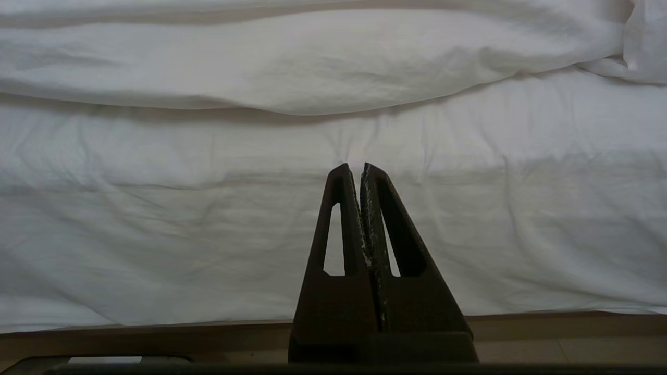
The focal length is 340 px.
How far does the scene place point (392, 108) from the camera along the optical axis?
318 millimetres

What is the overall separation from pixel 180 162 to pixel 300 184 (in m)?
0.11

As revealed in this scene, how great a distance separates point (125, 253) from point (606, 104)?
0.52 m

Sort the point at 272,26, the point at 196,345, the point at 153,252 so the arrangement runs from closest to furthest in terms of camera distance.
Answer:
the point at 272,26, the point at 153,252, the point at 196,345

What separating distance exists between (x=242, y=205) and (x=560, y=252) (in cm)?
33.5

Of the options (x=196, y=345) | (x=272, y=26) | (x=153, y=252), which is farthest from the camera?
(x=196, y=345)

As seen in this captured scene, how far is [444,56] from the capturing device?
0.30 m

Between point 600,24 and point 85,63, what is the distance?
46.9cm

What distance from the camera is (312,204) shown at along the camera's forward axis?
1.060ft

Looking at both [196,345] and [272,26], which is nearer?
[272,26]

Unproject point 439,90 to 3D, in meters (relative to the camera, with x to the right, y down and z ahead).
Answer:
(0.097, -0.091, 0.307)

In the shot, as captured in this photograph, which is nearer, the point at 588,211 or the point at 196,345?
the point at 588,211

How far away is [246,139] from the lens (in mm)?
309

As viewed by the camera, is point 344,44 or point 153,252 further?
point 153,252

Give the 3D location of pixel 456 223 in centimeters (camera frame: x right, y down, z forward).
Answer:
(12.3, 3.5, 33.6)

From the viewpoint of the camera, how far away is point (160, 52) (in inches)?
11.14

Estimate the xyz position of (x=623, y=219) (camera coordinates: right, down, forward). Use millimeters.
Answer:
(291, 30, 332)

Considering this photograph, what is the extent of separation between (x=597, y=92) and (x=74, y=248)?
56.5 cm

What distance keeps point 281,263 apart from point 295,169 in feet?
0.40

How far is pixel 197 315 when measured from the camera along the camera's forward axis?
16.56 inches

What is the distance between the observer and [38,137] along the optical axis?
31.7 centimetres

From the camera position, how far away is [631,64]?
310mm

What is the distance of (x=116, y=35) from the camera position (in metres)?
0.28
